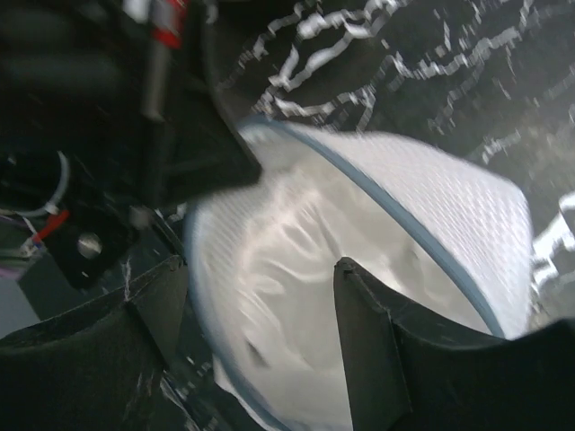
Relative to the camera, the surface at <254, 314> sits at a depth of 0.20 meters.
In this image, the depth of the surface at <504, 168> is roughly 0.25 meters.
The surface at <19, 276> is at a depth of 0.33 meters.
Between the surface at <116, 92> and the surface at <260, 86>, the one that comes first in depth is the surface at <116, 92>.
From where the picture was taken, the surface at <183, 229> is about 0.29 meters away.
